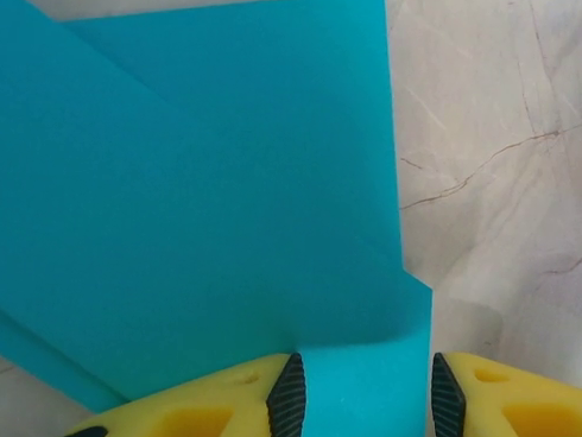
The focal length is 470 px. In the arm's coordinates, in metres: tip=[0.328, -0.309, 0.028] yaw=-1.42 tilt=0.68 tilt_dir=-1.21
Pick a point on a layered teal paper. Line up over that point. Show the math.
Layered teal paper: pixel (387, 363)
Where the gripper would land: (340, 355)
Error right in the picture ≈ 0.013 m
Error up in the picture ≈ -0.009 m
Picture right, in the arm's axes = (cos(yaw), sin(yaw)) = (cos(-1.42), sin(-1.42)) = (0.150, -0.989)
Picture up, in the arm's axes = (-sin(yaw), cos(yaw)) = (0.989, 0.150)
Move = error right × picture right + error up × picture up = 0.013 × (0.150, -0.989) + (-0.009) × (0.989, 0.150) = (-0.007, -0.014) m
Target = tip + move = (0.328, -0.309) + (-0.007, -0.014) = (0.321, -0.323) m
Length of the move = √((-0.007)² + (-0.014)²) = 0.016 m
Lined up before moving (within 0.02 m)? 0.016 < 0.02, so yes
